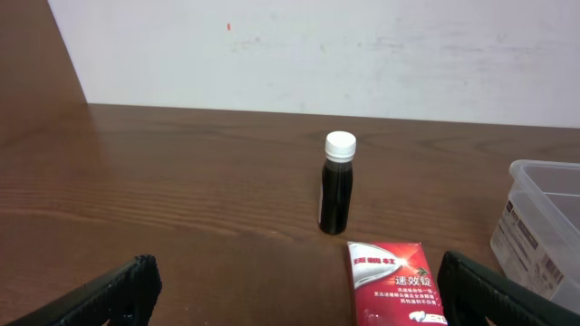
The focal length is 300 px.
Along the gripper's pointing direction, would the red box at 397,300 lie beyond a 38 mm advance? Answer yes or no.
yes

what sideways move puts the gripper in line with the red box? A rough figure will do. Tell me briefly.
Probably 82 mm to the right.

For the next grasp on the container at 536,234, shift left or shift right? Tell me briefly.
Right, judging by the image.

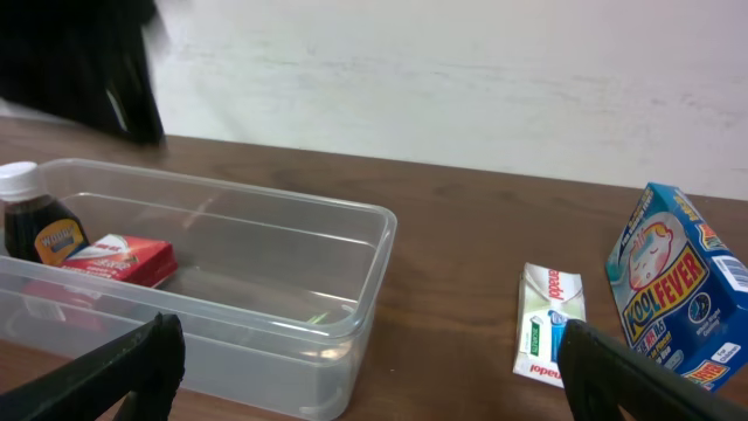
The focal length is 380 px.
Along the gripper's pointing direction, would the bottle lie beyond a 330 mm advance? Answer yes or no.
no

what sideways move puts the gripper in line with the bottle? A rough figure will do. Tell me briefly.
Probably 259 mm to the left.

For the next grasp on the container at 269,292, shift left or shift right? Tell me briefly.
Left, judging by the image.

